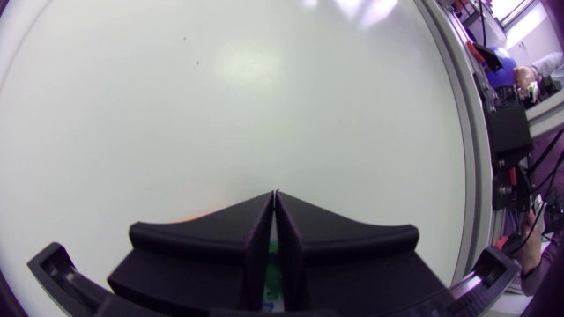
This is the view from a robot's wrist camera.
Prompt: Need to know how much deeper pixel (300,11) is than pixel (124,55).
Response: around 1.3 inches

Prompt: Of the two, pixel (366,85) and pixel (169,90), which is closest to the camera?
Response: pixel (169,90)

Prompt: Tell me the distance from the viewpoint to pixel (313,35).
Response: around 5.9 inches

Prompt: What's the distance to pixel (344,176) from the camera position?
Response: around 4.9 inches

